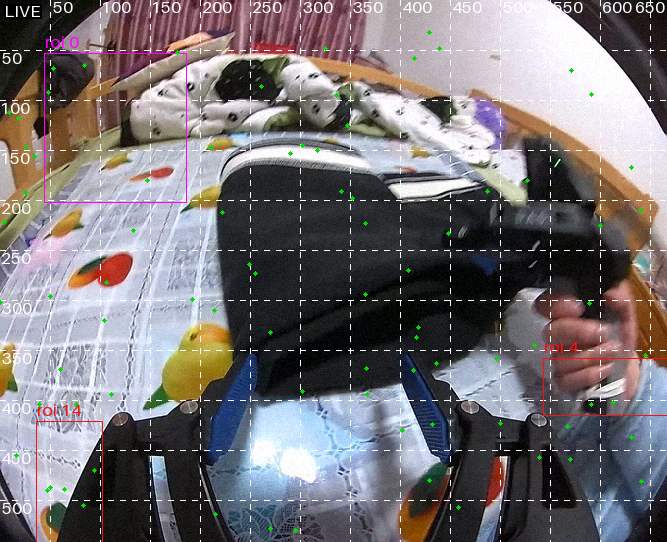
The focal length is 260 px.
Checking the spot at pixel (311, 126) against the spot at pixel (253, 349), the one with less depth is the spot at pixel (253, 349).
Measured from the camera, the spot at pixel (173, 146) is 41.4 cm away.
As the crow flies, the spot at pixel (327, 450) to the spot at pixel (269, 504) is 4.6 cm.
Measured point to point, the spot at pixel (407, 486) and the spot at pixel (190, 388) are 14.1 cm apart.
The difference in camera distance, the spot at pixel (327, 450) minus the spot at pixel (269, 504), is 2.8 cm.
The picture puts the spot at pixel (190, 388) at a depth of 13.3 cm.
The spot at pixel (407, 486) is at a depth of 11.0 cm.
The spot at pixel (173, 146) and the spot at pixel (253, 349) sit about 53.4 cm from each other.
